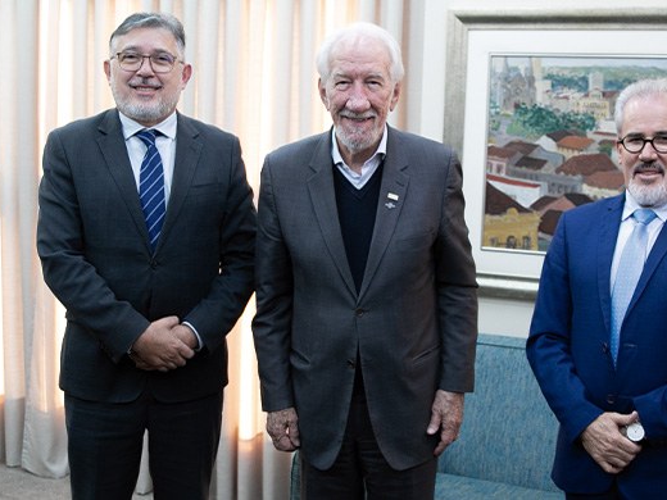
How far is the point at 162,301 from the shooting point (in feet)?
8.21

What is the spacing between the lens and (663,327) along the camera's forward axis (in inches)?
78.7

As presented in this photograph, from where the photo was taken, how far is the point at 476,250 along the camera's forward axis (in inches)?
136

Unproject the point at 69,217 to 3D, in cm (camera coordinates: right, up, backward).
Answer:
(-70, 9, -251)

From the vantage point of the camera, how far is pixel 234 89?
3.69m

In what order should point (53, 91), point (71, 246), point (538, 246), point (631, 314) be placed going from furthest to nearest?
point (53, 91)
point (538, 246)
point (71, 246)
point (631, 314)

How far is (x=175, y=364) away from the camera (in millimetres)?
2466

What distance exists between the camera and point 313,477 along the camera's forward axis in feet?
7.24

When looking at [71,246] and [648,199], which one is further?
[71,246]

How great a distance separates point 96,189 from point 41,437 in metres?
2.05

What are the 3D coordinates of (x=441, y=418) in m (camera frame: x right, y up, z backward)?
(0.26, -0.40, -2.20)

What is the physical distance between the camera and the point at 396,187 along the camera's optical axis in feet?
7.00

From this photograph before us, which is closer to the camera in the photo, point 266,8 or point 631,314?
point 631,314

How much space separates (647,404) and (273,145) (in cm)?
203

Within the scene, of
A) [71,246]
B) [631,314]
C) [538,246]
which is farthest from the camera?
[538,246]

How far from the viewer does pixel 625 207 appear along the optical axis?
84.5 inches

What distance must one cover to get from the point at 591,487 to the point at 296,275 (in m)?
0.83

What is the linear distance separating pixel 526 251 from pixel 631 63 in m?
0.76

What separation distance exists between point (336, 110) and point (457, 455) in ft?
5.26

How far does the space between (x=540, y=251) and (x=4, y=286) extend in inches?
93.8

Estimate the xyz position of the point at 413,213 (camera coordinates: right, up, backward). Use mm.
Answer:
(184, 84, -2128)

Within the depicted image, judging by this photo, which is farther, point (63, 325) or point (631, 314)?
point (63, 325)

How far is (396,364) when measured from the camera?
6.97 ft
